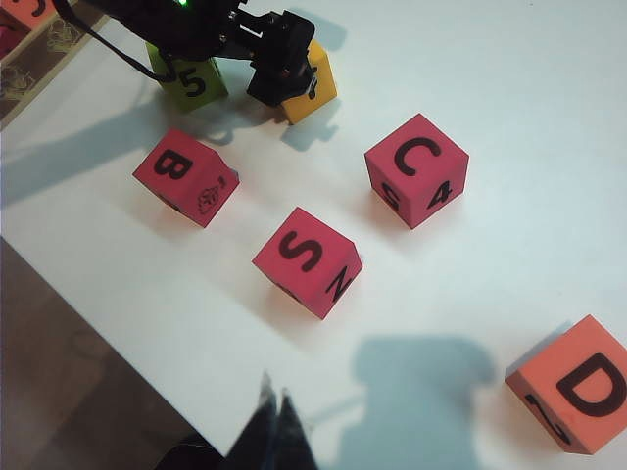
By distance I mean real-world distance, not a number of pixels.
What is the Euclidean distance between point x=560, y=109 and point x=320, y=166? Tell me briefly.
~19.6 centimetres

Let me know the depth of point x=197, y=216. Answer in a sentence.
Point x=197, y=216 sits about 36.6 centimetres away.

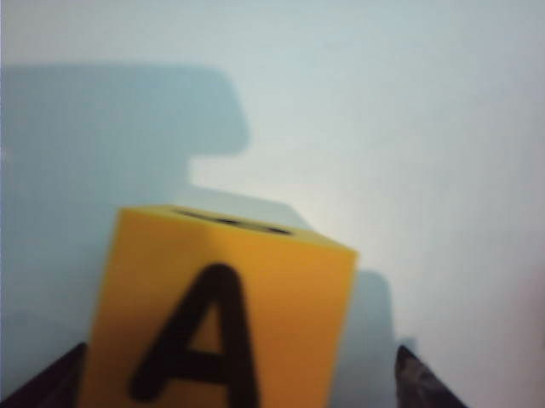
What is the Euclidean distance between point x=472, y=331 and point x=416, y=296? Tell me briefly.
~2.4 centimetres

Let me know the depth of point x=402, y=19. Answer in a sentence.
Point x=402, y=19 sits about 13.2 centimetres away.

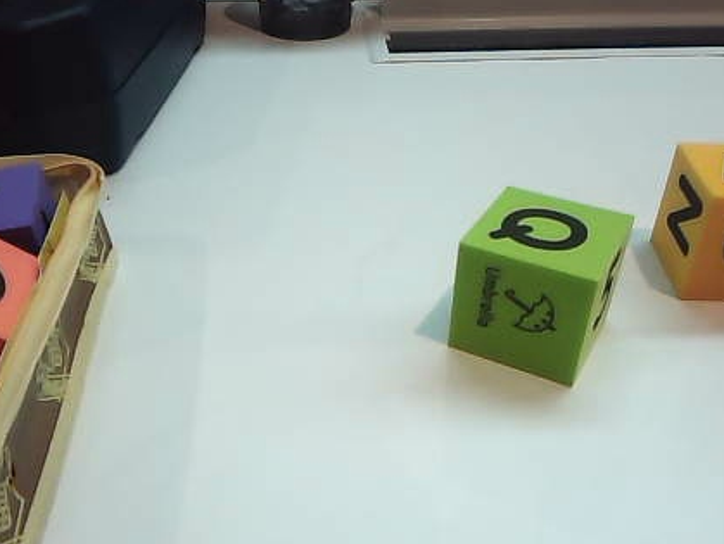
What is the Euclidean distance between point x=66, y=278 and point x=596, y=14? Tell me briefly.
~54.7 centimetres

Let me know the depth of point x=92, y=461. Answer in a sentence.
Point x=92, y=461 sits about 26.5 centimetres away.

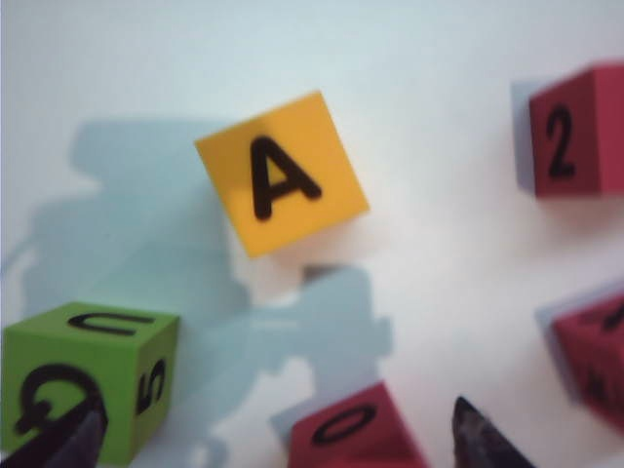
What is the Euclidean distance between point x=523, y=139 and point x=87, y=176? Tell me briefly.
~20.8 centimetres

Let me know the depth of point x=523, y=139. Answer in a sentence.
Point x=523, y=139 sits about 21.0 centimetres away.

